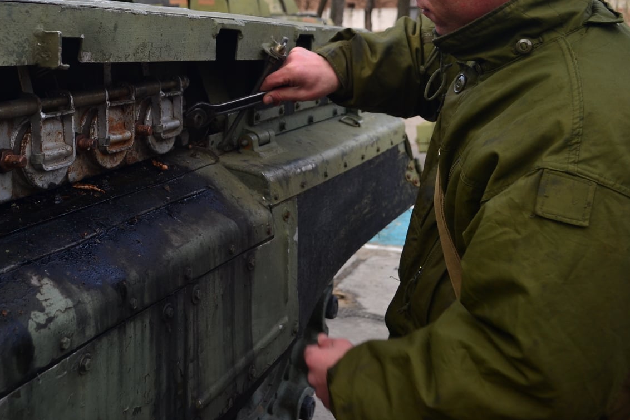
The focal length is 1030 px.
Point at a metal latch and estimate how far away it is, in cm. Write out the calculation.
Location: (52, 138)
Opposite edges: (48, 172), (68, 95)
Span in pixels = √((68 − 48)² + (172 − 95)²) = 80 px
Actual span ≈ 13.0 cm
Distance from the camera = focal length × actual span ÷ span in pixels = 1030 × 13.0 ÷ 80 = 167.4 cm
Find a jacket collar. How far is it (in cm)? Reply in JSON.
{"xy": [532, 17], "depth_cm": 145.1}
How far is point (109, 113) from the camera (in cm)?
185.4
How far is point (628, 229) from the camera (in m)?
1.273
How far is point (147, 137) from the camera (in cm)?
198.5
